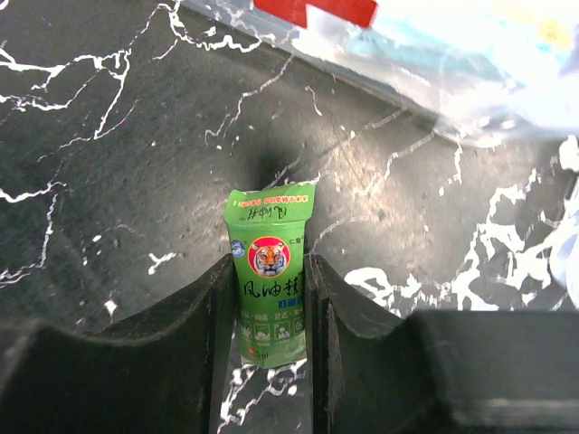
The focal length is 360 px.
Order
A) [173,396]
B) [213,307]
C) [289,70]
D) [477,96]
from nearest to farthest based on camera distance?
[173,396] < [213,307] < [477,96] < [289,70]

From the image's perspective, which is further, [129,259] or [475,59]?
[129,259]

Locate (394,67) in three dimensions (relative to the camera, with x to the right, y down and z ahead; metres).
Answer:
(0.037, -0.054, 0.125)

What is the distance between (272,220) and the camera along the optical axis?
12.2cm

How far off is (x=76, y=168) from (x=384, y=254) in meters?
0.146

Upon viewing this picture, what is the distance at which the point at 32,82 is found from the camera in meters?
0.155

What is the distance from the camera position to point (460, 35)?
0.103 m

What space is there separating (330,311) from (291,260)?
0.147 ft

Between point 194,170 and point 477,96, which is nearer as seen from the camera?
point 477,96

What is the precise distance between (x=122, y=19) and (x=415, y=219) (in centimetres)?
15.4

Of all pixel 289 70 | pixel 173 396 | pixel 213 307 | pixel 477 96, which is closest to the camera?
pixel 173 396

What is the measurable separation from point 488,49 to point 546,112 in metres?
0.026

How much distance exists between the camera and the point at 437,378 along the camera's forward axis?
0.031m

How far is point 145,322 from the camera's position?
0.243ft

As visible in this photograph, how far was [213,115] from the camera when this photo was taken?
0.510 ft

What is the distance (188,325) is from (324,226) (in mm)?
98

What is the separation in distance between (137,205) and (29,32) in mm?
86

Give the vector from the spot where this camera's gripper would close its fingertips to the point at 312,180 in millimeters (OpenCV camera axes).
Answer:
(18, -35, 10)

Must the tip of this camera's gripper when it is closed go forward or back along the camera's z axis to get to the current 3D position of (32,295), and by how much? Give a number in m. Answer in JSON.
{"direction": "forward", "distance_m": 0.022}

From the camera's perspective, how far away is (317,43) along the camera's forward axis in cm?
13.2

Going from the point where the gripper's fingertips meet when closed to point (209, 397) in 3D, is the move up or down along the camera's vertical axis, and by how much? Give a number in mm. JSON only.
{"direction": "down", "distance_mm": 25}

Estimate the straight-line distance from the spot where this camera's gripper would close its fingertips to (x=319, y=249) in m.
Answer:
0.027

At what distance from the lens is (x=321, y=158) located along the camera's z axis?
15.8cm

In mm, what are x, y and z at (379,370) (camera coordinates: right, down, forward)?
(12, 20, 47)

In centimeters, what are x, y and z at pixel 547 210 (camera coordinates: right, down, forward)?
(11.7, -0.5, 15.9)

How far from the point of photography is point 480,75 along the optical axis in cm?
10.4

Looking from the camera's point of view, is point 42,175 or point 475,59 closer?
point 475,59
